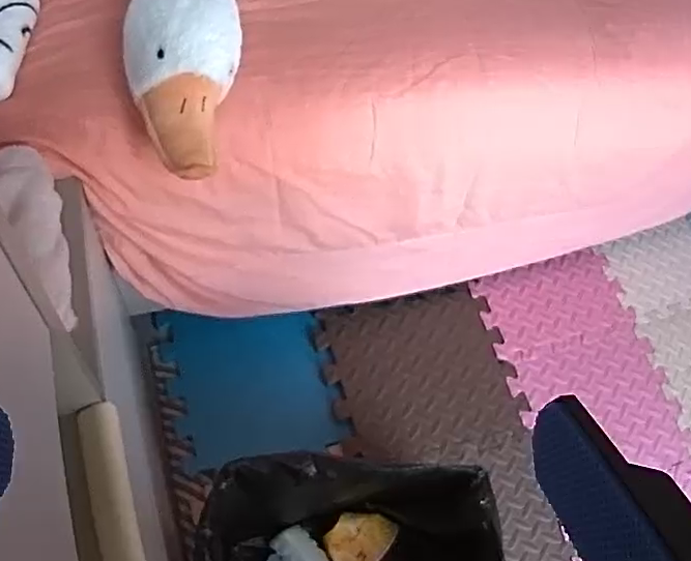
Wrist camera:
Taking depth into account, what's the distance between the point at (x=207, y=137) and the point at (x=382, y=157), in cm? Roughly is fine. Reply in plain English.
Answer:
Somewhere around 24 centimeters.
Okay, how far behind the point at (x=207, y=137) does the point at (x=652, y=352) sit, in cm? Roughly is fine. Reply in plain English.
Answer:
The point at (x=652, y=352) is 44 centimeters farther back.
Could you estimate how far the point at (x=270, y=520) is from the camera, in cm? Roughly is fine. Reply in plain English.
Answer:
About 82 centimeters.
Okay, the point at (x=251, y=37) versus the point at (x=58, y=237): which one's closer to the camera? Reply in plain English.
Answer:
The point at (x=58, y=237) is closer.
